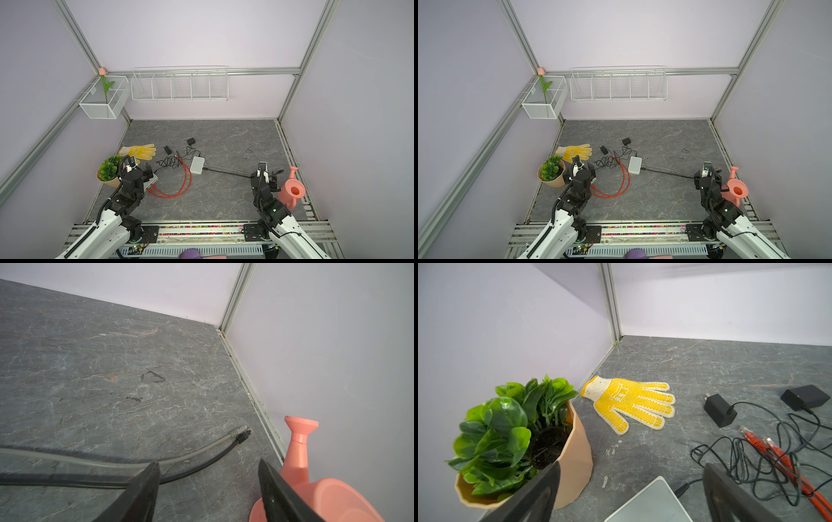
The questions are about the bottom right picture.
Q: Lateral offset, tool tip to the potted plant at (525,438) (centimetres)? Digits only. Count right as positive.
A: -9.7
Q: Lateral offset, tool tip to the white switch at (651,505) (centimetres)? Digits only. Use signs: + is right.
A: +3.6
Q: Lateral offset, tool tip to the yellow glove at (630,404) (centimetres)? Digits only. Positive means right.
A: +1.2
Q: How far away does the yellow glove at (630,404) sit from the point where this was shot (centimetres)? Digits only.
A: 34.0
